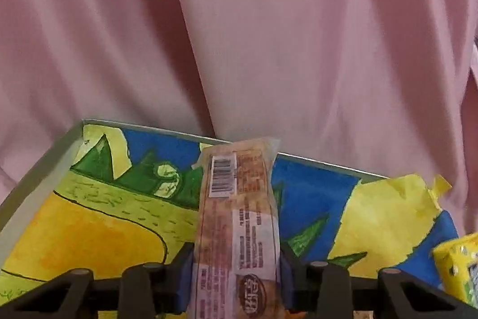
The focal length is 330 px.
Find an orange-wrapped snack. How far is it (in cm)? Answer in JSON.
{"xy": [234, 303], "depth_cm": 11.5}
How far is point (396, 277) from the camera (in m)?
0.084
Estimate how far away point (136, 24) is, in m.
0.265
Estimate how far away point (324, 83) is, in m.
0.285
